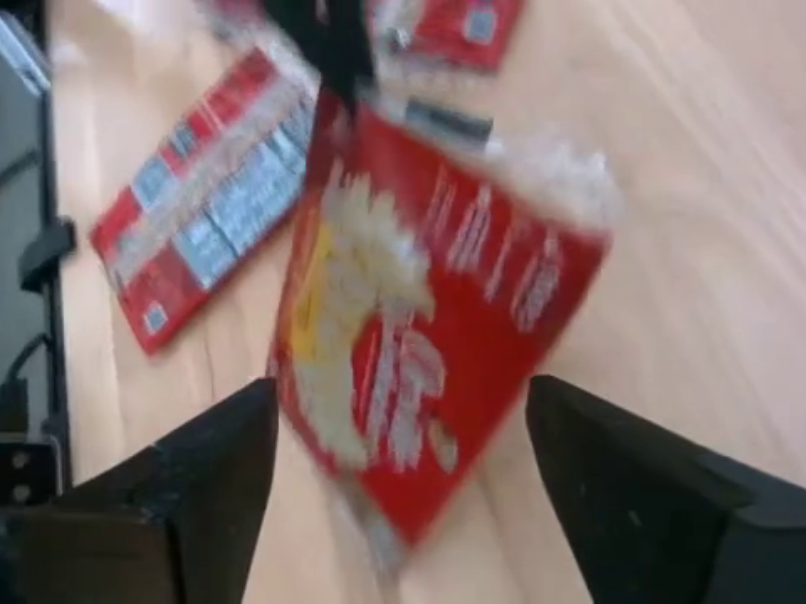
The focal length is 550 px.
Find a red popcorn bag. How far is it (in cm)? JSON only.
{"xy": [209, 195], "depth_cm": 29.5}
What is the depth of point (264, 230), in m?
0.277
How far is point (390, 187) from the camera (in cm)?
13.9
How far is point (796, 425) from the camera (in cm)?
16.8
